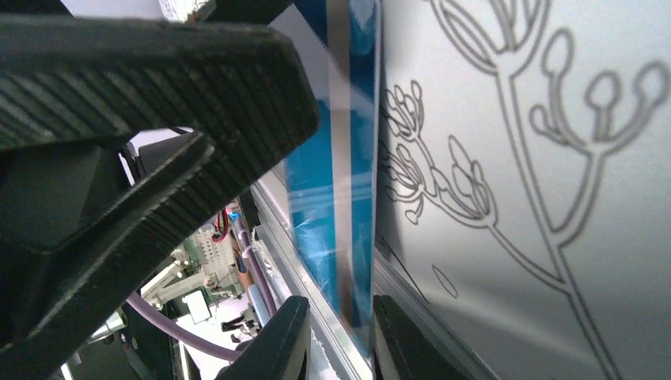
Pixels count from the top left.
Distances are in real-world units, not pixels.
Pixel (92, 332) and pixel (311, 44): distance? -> 69mm.
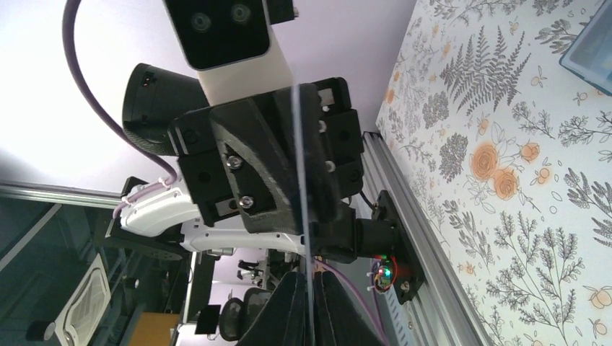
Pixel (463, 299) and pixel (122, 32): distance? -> 699mm.
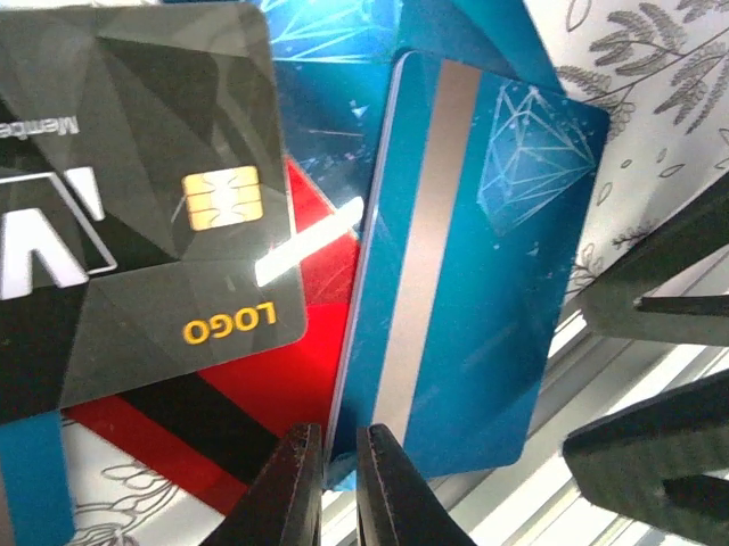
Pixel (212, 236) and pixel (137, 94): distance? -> 23mm.
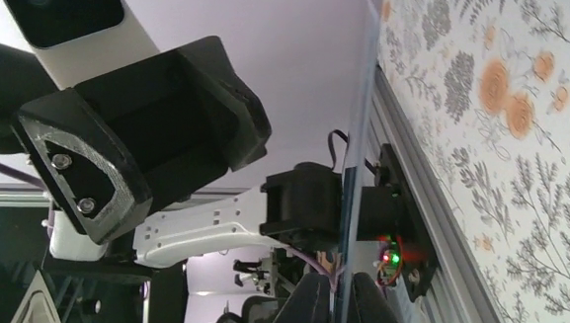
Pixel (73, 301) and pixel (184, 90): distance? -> 5713mm.
